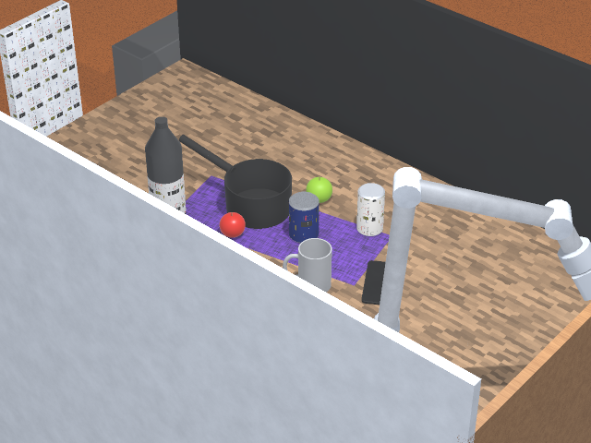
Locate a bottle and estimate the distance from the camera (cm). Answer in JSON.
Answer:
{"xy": [165, 166], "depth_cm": 313.8}

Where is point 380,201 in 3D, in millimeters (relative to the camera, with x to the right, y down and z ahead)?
(208, -48, 3195)

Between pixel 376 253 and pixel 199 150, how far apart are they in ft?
1.76

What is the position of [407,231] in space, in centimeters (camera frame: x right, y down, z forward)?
(22.4, 1.9, 261.8)

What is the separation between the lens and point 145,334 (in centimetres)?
266.2

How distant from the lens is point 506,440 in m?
2.28

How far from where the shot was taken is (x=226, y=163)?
3.33 meters

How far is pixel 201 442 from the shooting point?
2.73 m

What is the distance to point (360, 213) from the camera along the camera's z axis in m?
3.22

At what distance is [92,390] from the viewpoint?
2.95 m

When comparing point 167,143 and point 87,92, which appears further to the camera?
point 87,92

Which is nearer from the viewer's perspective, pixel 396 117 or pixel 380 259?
pixel 380 259

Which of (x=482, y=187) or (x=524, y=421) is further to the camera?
(x=482, y=187)

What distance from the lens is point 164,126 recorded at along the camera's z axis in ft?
10.19

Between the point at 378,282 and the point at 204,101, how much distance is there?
3.006ft

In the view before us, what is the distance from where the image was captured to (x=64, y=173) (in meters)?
2.57

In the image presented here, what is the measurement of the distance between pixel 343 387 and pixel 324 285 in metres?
0.80

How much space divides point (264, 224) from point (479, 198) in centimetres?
82.0
